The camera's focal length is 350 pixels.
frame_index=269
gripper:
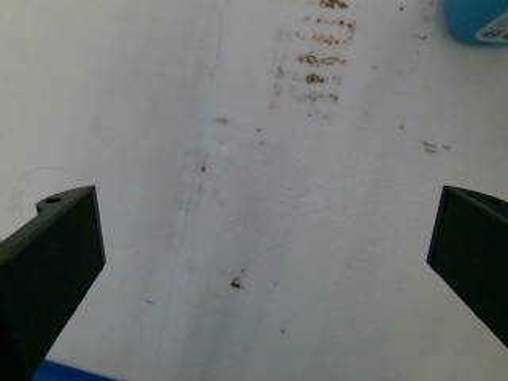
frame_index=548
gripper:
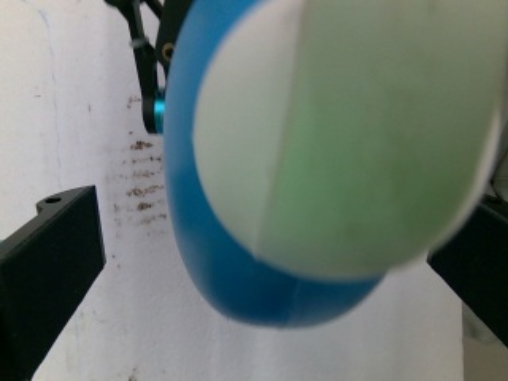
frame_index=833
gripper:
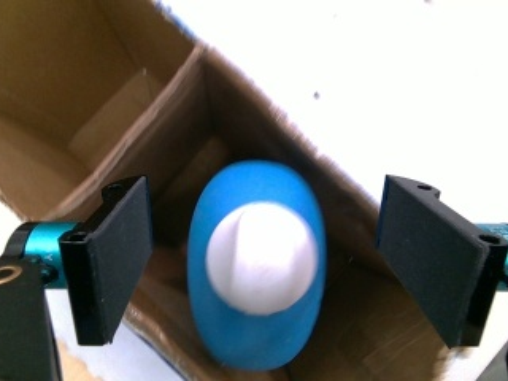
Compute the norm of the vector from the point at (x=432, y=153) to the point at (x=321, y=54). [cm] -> 13.2 cm
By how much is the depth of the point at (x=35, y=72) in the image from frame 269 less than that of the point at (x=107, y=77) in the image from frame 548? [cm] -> 3.8 cm
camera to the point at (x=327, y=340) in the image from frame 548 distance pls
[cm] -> 27.0 cm
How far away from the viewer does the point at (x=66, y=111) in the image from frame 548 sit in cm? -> 24.9 cm
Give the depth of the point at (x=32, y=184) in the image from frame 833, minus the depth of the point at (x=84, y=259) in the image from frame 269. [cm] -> 6.8 cm
